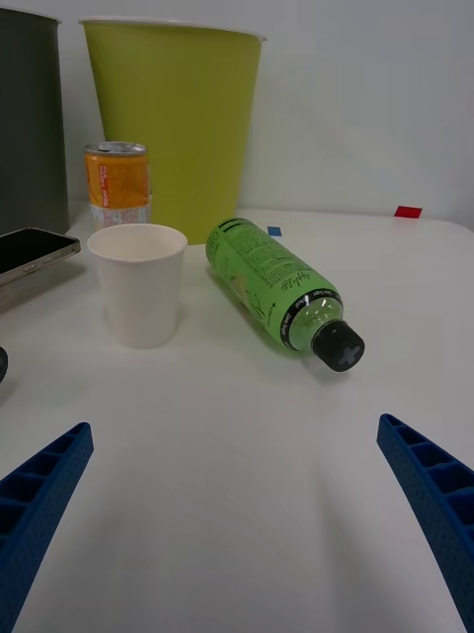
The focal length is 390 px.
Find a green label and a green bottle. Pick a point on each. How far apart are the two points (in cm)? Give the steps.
Green label: pixel (264, 275), depth ≈ 31.5 cm
Green bottle: pixel (296, 307), depth ≈ 28.3 cm
Gap in the image plane ≈ 3.4 cm
Depth gap = 31.5 − 28.3 = 3.2 cm
Total distance = √(gap in the image plane² + depth gap²) = √(3.4² + 3.2²) = 4.7 cm
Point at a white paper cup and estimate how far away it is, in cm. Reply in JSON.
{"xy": [140, 278], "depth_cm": 26.6}
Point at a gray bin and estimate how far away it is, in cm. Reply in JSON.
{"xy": [32, 136], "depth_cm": 40.7}
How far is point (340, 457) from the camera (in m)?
0.236
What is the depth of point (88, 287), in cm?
39.0
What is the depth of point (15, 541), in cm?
8.8
